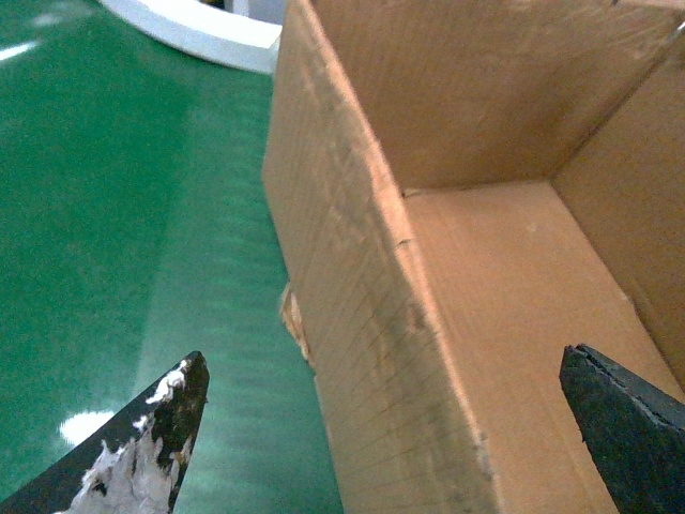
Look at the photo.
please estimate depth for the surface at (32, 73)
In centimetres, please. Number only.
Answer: 41.3
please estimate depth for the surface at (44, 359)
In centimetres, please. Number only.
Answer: 28.7
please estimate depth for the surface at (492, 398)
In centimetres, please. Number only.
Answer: 33.2
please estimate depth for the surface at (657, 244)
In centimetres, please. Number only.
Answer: 38.6
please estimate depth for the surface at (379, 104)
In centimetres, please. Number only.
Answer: 31.1
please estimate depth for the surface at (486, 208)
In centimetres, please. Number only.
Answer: 43.9
